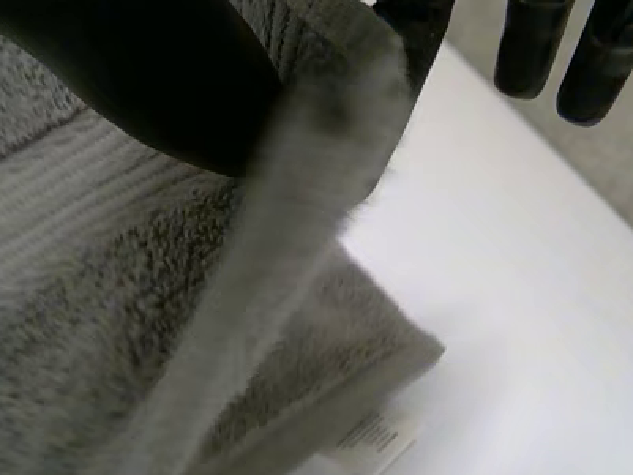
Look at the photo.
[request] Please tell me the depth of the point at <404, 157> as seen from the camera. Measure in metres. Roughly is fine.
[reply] 0.50 metres
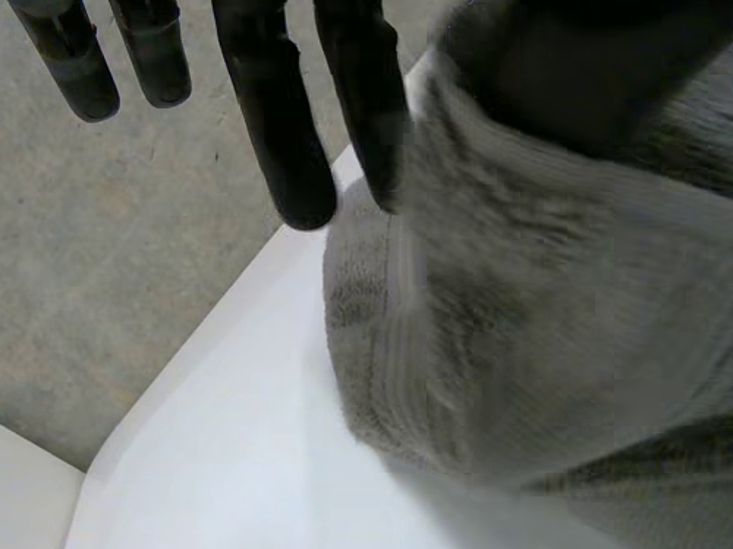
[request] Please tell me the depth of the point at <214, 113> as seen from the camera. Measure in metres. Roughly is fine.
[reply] 0.59 metres
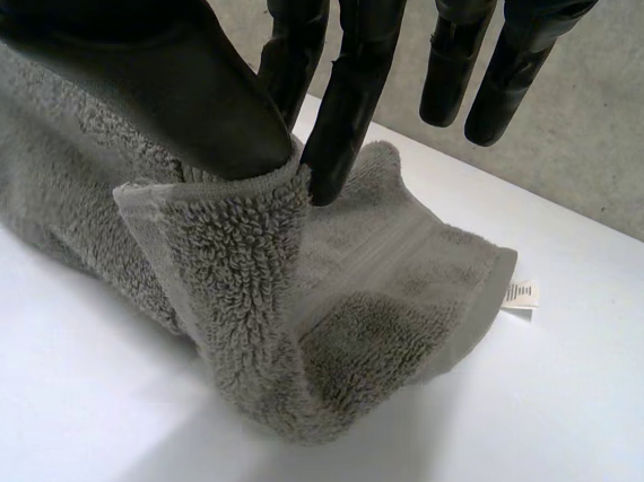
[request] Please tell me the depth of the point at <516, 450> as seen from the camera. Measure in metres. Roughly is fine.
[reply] 0.27 metres
